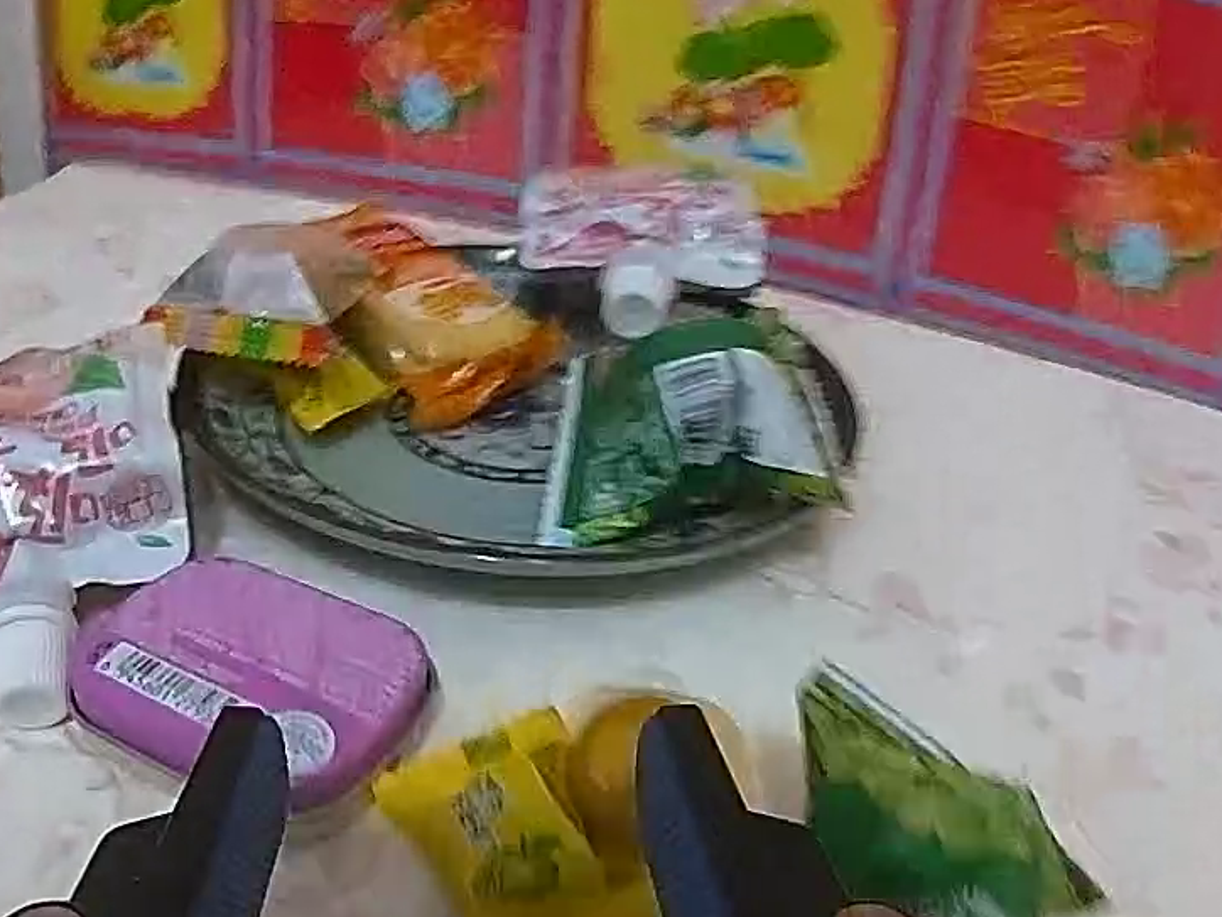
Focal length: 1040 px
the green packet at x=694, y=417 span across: 38 millimetres
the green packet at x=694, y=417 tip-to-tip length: 62 millimetres
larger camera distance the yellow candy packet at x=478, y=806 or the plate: the plate
